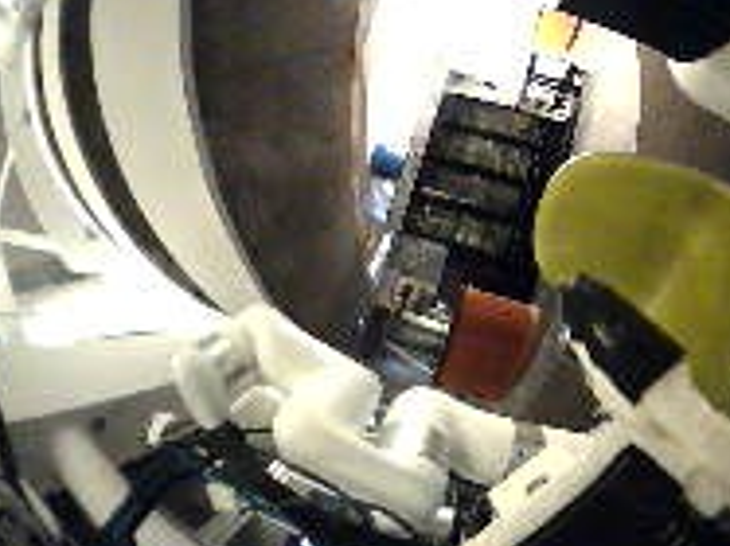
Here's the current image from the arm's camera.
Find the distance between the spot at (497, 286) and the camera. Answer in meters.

Around 3.749 meters

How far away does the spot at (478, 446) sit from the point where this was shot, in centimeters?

Around 31.9 centimeters

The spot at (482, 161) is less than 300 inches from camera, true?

Yes

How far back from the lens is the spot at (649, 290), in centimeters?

Around 55.4 centimeters

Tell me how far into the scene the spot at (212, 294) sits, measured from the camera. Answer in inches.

Around 141.1 inches

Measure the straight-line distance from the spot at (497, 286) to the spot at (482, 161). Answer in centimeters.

Around 173.2 centimeters

